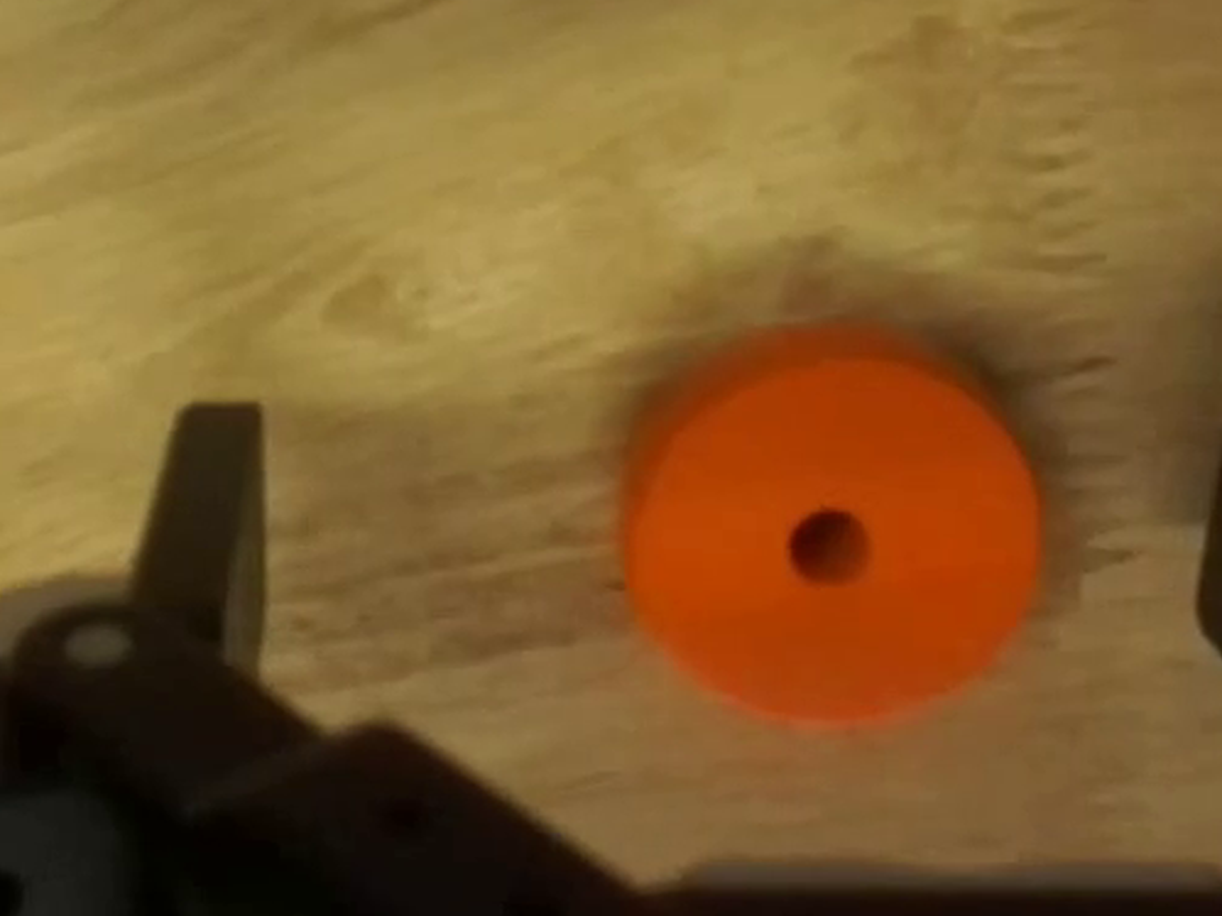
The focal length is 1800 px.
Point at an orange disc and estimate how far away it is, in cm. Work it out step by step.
Position in the image: (831, 532)
Edge pixels: (623, 525), (1039, 525)
Size in pixels = 1039 - 623 = 416 px
Physical size: about 3.7 cm
Distance from the camera = focal length * physical size / size in pixels = 1800 * 3.7 / 416 = 16.0 cm
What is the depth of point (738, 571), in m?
0.165
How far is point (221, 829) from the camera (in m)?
0.092
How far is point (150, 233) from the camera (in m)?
0.169
